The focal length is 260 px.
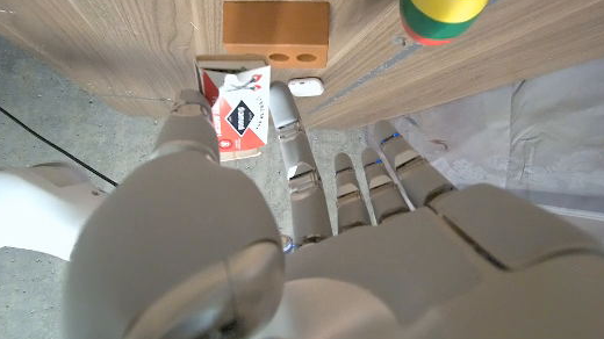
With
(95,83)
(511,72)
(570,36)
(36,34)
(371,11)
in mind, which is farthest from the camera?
(95,83)

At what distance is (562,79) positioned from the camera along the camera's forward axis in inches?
14.63

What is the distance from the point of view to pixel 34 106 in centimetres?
72.0

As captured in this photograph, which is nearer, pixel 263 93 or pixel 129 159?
pixel 263 93

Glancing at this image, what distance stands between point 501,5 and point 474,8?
12.1 cm

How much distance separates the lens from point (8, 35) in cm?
31.9

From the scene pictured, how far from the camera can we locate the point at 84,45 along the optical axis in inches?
13.33

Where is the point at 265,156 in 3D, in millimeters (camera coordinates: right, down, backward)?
(-125, -43, -903)

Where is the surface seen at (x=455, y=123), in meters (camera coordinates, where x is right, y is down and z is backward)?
(0.337, -0.092, -0.547)

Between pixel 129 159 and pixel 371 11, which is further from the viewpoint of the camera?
pixel 129 159

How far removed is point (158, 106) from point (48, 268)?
0.520 metres

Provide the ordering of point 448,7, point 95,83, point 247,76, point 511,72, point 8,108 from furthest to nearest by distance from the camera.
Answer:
point 8,108 → point 95,83 → point 511,72 → point 448,7 → point 247,76

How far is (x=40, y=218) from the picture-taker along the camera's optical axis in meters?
0.267

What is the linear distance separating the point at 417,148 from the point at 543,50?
346mm

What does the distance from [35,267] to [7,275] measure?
53mm

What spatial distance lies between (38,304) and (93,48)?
75.2cm

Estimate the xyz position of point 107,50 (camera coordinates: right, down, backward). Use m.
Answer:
(-0.255, -0.144, -0.350)

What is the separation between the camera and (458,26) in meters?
0.165

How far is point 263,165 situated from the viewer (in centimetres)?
90.0

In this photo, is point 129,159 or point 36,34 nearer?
point 36,34

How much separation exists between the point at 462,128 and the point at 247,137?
539 mm

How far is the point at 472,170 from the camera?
1.673 ft

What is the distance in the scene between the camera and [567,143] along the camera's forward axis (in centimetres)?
36.5
